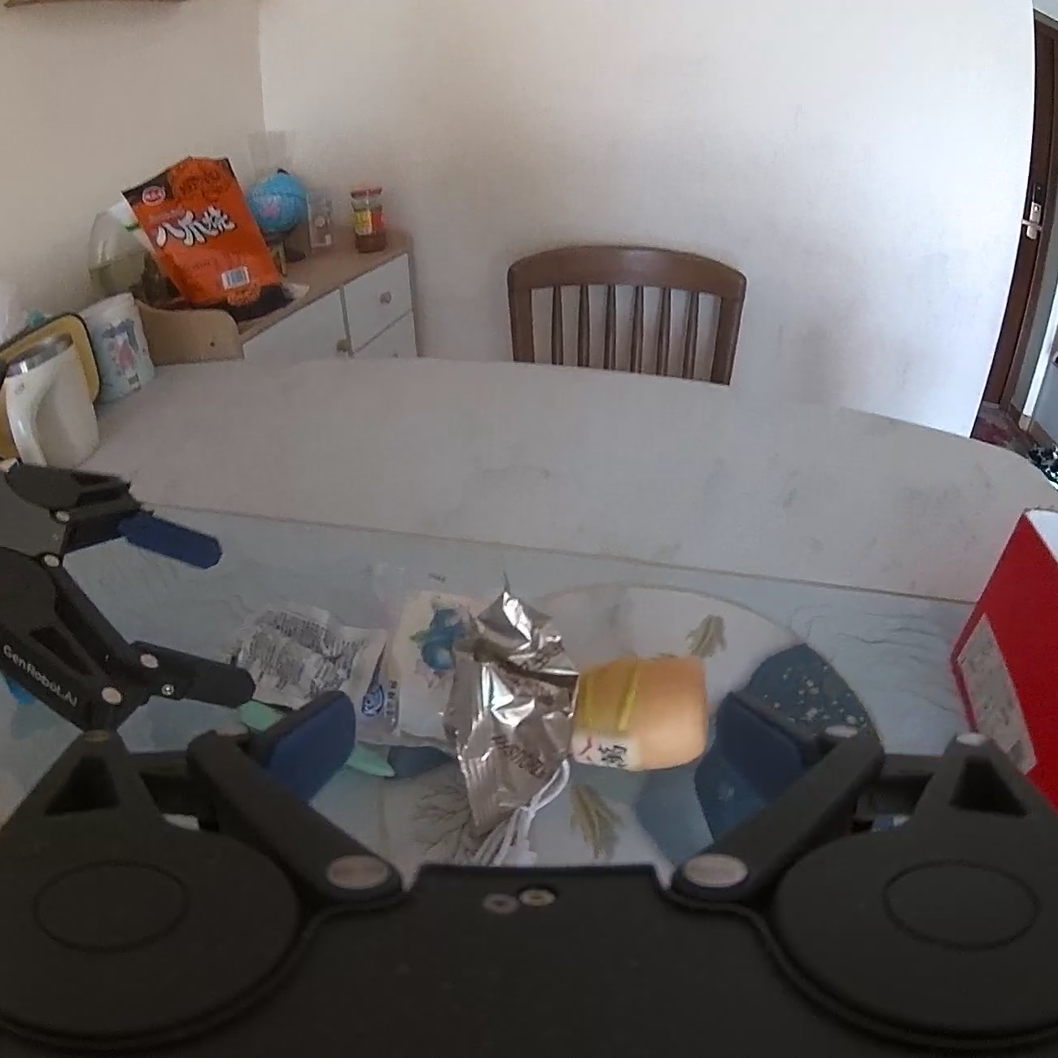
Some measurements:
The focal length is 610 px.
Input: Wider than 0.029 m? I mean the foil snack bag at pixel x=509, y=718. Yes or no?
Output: yes
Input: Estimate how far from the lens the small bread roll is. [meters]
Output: about 0.236 m
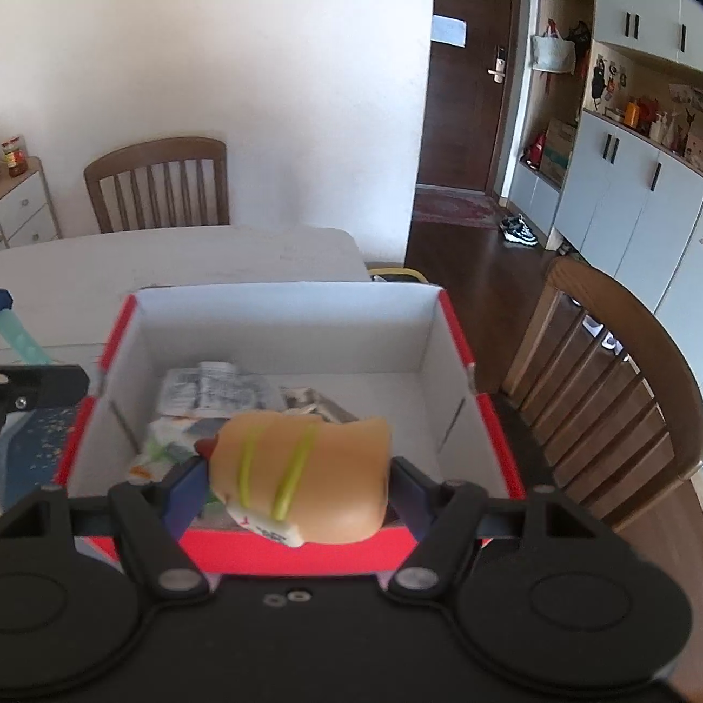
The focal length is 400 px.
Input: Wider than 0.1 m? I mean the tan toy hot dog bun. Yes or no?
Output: no
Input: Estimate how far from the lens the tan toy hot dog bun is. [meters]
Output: about 0.115 m
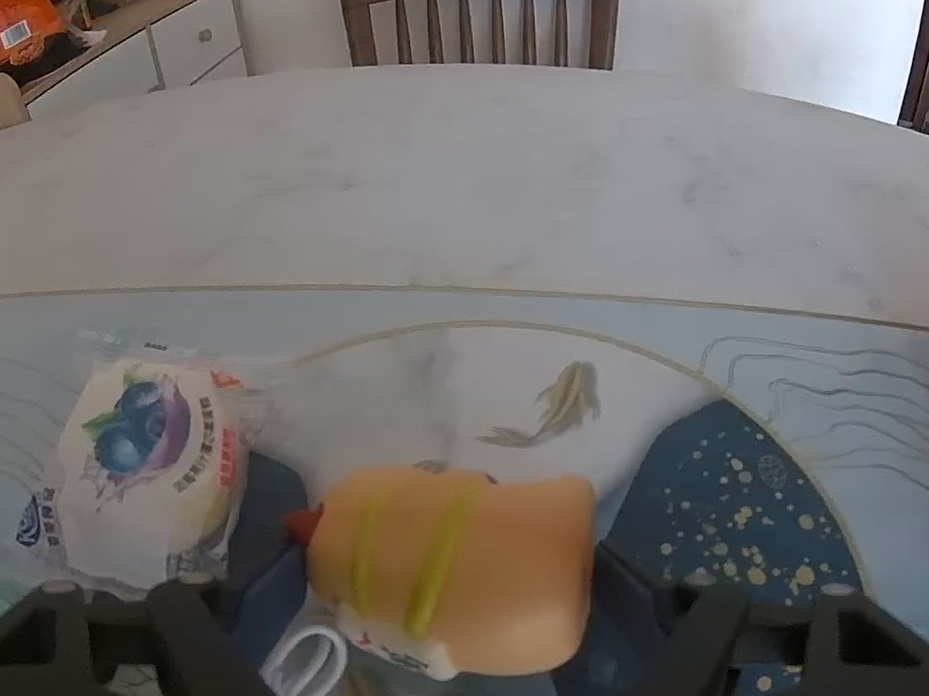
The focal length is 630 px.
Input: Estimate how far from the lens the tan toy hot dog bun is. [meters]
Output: about 0.115 m
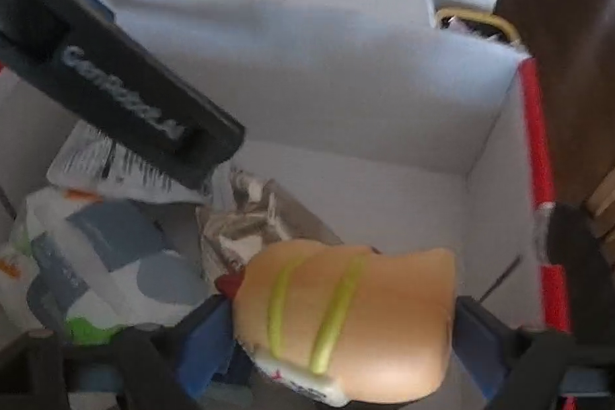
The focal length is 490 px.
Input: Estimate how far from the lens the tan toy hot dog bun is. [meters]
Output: about 0.115 m
